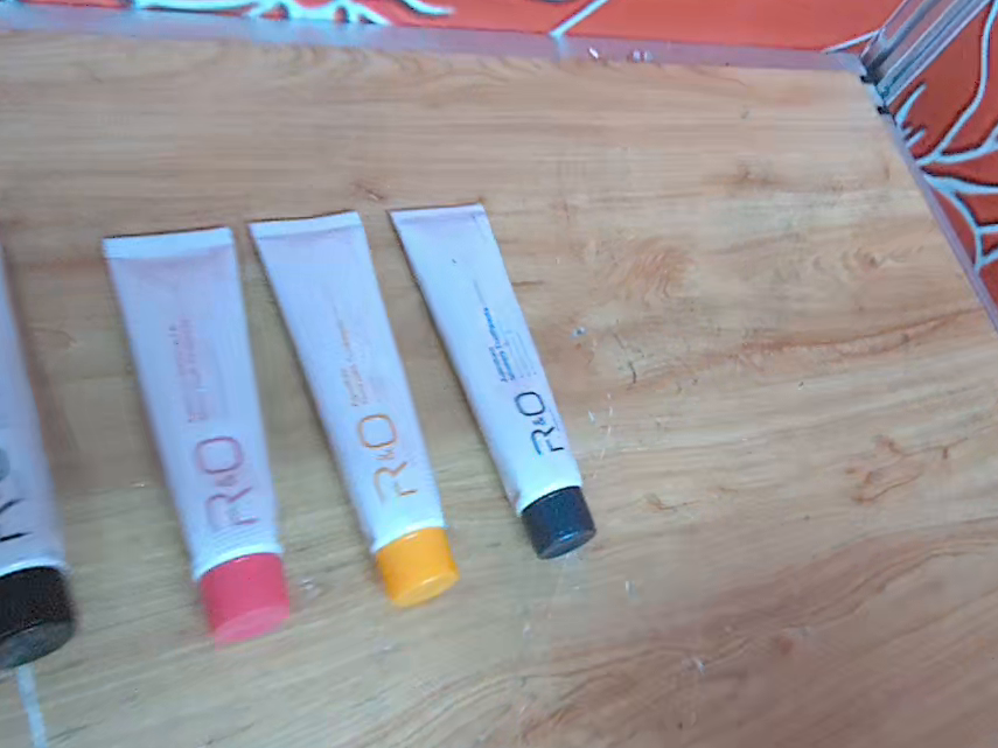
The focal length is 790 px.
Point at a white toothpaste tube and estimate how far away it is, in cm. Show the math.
Position in the image: (455, 254)
Edges: (436, 209), (574, 549)
Apparent size = √((574 − 436)² + (549 − 209)²) = 367 px
Actual size ≈ 17.1 cm
Distance = focal length × actual size ÷ apparent size = 790 × 17.1 ÷ 367 = 36.8 cm
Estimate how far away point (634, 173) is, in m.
0.460
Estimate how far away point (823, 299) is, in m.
0.473
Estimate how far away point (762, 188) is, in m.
0.497
